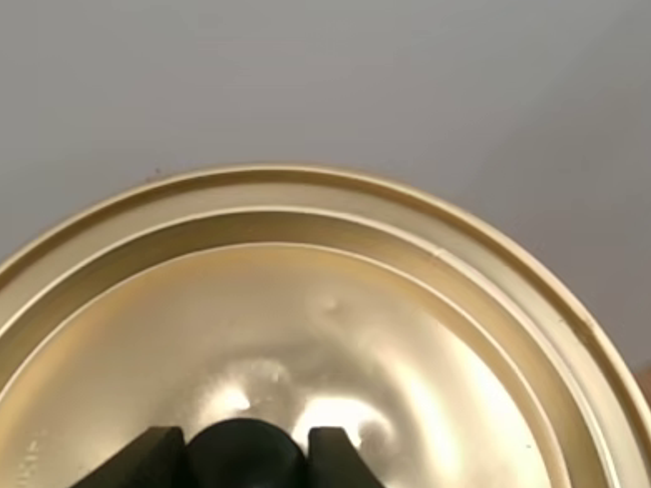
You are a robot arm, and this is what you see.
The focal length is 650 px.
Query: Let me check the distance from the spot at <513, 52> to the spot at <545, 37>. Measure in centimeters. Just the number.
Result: 1.7
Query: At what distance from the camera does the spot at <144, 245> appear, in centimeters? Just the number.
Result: 15.9
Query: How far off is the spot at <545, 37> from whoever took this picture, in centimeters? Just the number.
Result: 27.8
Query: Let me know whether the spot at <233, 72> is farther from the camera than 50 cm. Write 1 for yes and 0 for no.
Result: 0
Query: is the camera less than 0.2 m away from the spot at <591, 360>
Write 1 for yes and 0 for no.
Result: 1
